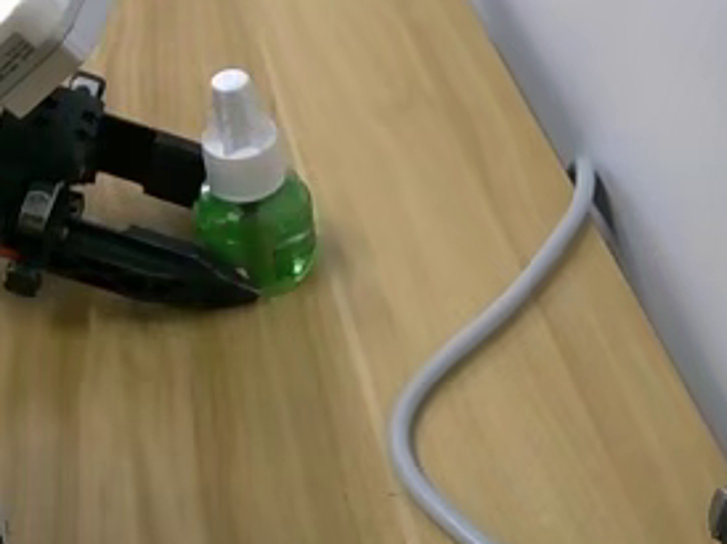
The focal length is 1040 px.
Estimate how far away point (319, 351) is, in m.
0.36
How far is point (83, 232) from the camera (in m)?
0.37
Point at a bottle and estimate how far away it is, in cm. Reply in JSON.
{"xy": [256, 224], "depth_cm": 36.4}
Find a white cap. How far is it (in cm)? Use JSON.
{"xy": [242, 144], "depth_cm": 34.9}
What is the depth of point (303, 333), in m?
0.37
